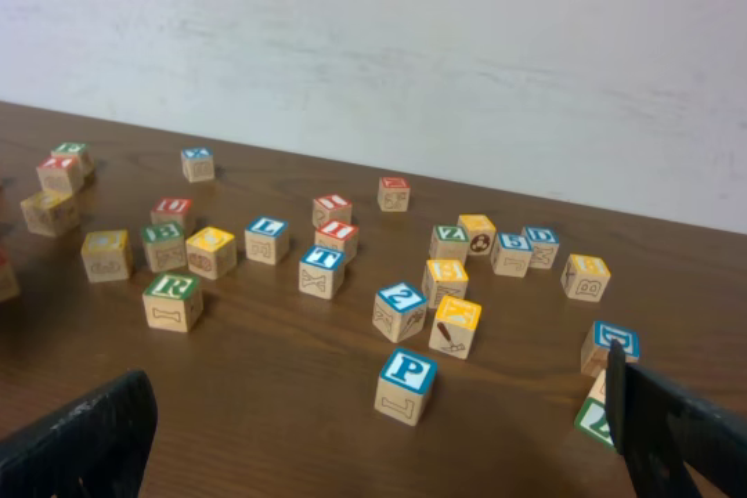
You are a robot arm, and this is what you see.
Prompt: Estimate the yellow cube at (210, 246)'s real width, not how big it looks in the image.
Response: 3.9 centimeters

